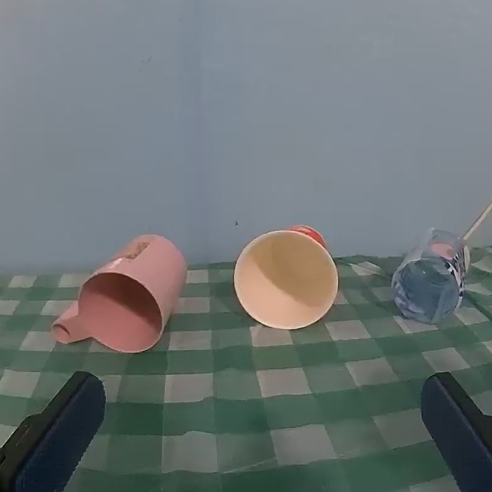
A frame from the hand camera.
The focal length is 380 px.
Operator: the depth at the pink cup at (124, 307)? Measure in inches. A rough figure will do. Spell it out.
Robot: Twelve inches
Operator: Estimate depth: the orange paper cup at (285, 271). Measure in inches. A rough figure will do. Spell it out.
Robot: Fourteen inches
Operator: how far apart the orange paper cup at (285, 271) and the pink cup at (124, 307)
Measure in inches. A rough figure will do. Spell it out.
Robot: Six inches
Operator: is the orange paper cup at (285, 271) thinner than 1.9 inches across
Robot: No
